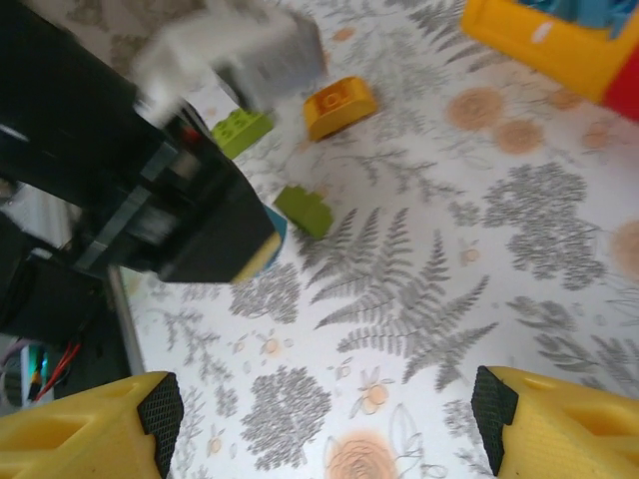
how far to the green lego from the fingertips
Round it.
18 centimetres, roughly.
